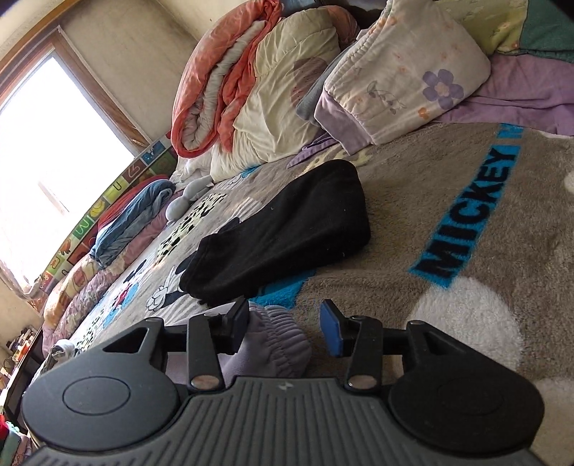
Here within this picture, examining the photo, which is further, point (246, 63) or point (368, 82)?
point (246, 63)

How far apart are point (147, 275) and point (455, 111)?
740 millimetres

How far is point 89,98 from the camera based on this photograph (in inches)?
50.81

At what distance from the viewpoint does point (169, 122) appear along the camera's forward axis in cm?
153.6

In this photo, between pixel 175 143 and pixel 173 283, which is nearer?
pixel 173 283

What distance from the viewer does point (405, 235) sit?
7.23 inches

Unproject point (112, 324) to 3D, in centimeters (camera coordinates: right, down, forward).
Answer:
(-42.5, 20.5, 54.0)

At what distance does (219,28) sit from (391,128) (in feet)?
2.302

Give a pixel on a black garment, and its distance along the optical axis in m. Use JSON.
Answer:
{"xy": [283, 229], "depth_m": 0.261}

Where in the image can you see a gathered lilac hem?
(276, 341)

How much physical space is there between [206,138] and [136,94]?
1.174 m

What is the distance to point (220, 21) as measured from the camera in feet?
2.066

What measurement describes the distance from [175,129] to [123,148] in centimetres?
115.1

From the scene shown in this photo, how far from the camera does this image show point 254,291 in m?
0.251

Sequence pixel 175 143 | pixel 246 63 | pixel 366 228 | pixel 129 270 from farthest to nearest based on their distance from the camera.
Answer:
1. pixel 129 270
2. pixel 175 143
3. pixel 246 63
4. pixel 366 228

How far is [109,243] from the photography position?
3.697ft

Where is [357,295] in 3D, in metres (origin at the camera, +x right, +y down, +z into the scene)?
(0.049, 0.036, 0.171)

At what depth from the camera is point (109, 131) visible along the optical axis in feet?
4.798

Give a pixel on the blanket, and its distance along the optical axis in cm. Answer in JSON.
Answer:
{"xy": [448, 201], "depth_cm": 17.7}

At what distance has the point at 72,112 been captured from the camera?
1288 millimetres
